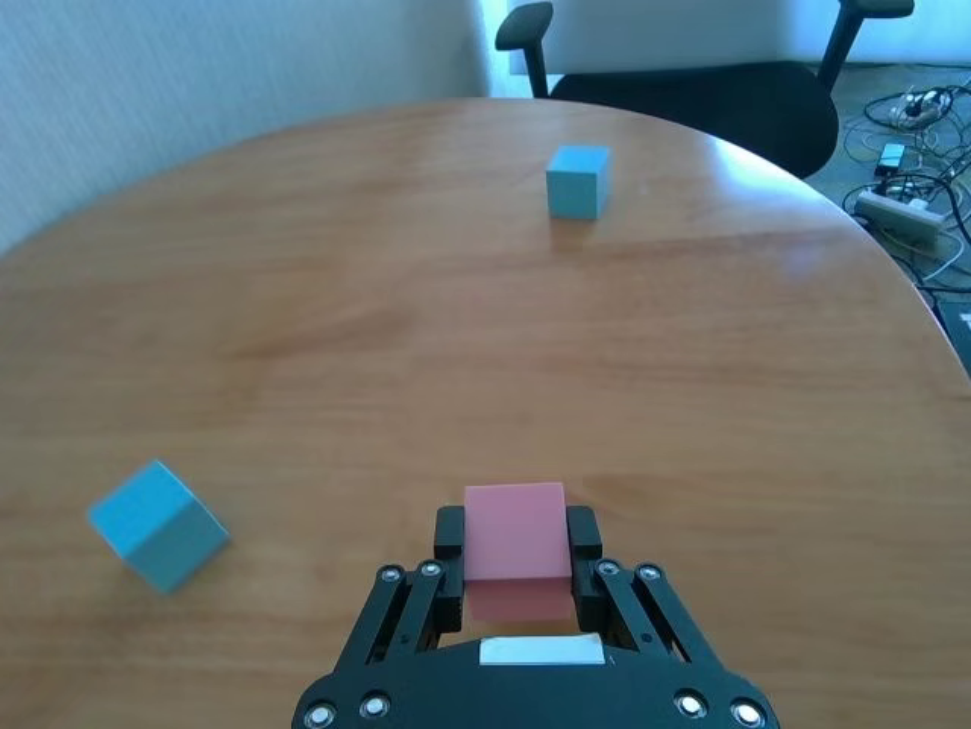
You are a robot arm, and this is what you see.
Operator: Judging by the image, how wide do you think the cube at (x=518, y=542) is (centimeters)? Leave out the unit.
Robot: 2.8
